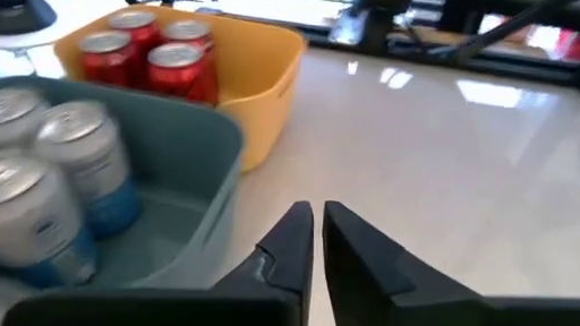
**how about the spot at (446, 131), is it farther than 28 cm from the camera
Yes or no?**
yes

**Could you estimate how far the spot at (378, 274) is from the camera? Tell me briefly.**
Looks like 6.4 cm.

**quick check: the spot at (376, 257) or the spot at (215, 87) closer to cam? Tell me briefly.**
the spot at (376, 257)

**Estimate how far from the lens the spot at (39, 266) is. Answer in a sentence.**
That's 27.2 cm.

